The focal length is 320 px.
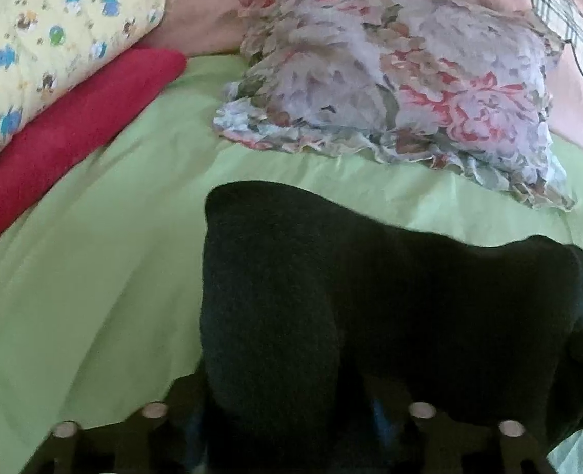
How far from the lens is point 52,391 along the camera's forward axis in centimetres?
12.2

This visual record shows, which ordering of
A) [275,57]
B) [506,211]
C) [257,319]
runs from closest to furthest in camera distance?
[257,319] → [506,211] → [275,57]

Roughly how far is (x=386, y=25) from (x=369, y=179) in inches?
7.51

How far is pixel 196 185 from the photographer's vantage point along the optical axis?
250 millimetres

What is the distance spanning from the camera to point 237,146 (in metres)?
0.300

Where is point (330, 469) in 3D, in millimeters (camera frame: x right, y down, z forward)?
(13, 75, 82)

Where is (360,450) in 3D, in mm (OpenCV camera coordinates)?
(24, 71, 86)

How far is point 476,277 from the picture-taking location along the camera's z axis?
132 millimetres

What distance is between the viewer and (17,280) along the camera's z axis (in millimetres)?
165

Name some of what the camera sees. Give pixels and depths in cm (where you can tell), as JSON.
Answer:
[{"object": "red towel", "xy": [36, 170], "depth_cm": 22.4}, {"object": "yellow quilt", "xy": [0, 41]}, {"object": "floral pillow", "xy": [395, 82], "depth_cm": 28.9}]

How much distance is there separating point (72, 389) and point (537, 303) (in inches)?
9.55

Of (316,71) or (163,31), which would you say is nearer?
(316,71)

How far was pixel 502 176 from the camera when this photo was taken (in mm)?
304

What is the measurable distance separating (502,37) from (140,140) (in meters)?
0.444

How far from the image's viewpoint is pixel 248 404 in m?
0.088

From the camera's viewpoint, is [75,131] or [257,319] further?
[75,131]

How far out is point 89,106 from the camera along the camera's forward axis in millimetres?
283

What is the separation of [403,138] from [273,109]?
5.69 inches
